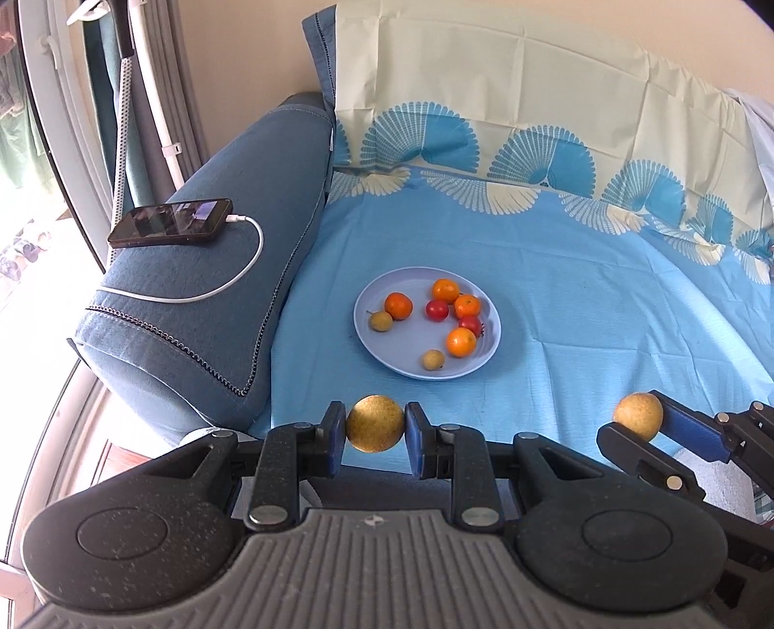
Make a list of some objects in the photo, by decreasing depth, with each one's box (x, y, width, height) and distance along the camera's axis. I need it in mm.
1. small orange fruit: [431, 278, 29, 26]; 491 mm
2. red fruit: [425, 299, 24, 23]; 471 mm
3. small orange fruit: [454, 294, 27, 25]; 470 mm
4. small orange fruit: [384, 292, 29, 28]; 467 mm
5. red fruit: [459, 315, 24, 23]; 456 mm
6. light purple plate: [354, 267, 147, 113]; 449 mm
7. small orange fruit: [446, 328, 30, 30]; 428 mm
8. black smartphone: [108, 199, 125, 49]; 355 mm
9. blue sofa: [71, 93, 264, 352]; 286 mm

